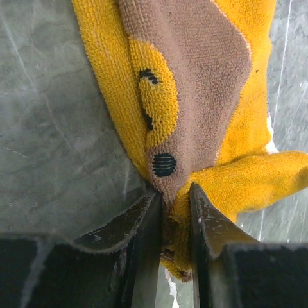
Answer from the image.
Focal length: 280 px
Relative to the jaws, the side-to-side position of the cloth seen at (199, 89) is 0.01 meters to the right.
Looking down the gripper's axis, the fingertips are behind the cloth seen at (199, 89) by 0.03 meters.
